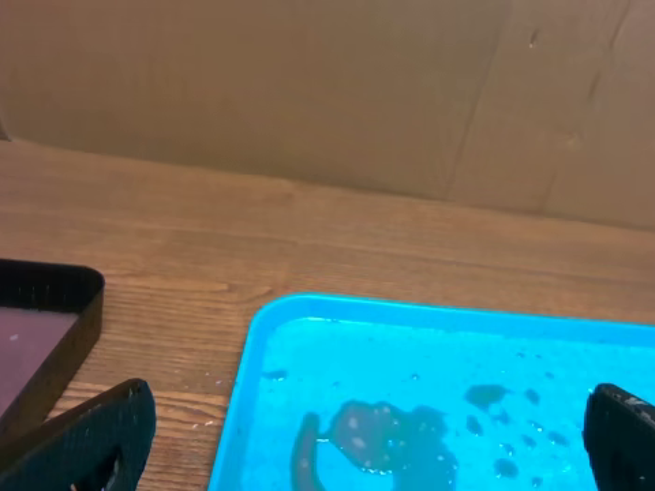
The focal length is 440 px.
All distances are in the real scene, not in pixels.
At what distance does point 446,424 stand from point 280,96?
430mm

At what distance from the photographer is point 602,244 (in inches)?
21.97

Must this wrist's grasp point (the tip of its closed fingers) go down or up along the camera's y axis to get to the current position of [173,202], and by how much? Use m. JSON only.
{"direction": "up", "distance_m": 0.083}

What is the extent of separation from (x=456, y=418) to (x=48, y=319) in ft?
0.969

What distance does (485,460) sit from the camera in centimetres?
26.7

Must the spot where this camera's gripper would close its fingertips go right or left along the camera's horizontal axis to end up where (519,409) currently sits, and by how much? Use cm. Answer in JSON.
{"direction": "right", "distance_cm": 12.9}

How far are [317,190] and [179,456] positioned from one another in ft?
1.300

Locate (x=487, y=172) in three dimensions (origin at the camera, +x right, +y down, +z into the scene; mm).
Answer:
(220, -100, 589)

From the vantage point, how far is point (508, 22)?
487mm

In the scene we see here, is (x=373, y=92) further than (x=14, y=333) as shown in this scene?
Yes

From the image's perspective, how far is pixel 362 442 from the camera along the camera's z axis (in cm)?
27.1

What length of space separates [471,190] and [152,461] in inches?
19.71

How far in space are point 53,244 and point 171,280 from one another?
0.119 meters

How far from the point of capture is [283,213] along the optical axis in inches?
20.79

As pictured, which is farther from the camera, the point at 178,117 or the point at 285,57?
the point at 178,117

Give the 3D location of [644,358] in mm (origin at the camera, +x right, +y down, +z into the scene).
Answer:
(283, 101, 366)

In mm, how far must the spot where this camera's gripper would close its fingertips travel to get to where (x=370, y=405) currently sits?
215

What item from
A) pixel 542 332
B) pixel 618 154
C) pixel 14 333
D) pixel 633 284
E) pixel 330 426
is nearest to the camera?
pixel 330 426

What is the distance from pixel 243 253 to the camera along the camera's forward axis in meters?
0.447

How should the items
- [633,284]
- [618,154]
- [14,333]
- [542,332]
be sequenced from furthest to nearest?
[618,154]
[633,284]
[542,332]
[14,333]

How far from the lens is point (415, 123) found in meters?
0.560

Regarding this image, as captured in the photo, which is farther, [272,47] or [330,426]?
[272,47]

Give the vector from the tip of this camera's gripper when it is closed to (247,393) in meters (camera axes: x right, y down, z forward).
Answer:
(-0.059, 0.060, 0.193)

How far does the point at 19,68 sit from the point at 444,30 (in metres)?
0.514

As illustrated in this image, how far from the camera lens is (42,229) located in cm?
44.4

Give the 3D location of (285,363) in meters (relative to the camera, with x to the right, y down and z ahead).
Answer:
(-0.029, 0.084, 0.321)

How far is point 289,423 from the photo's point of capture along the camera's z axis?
0.278 meters
